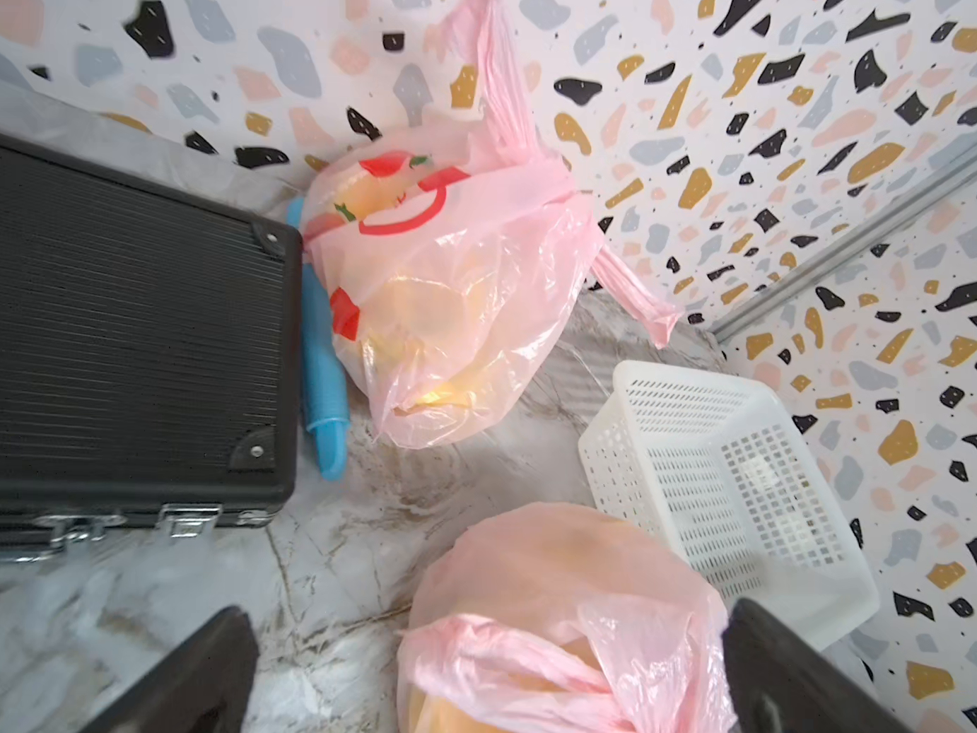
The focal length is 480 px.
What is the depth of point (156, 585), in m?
0.264
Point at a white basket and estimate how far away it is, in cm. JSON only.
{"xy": [697, 461], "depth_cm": 63.0}
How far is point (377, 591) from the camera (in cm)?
33.0
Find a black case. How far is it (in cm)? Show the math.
Location: (61, 314)
Edge pixels: (60, 155), (60, 545)
Size in pixels = 545 − 155 = 390 px
Real size ≈ 21.1 cm
Distance from the camera = focal length × real size / size in pixels = 480 × 21.1 / 390 = 26.0 cm
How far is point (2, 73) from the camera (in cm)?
35.2
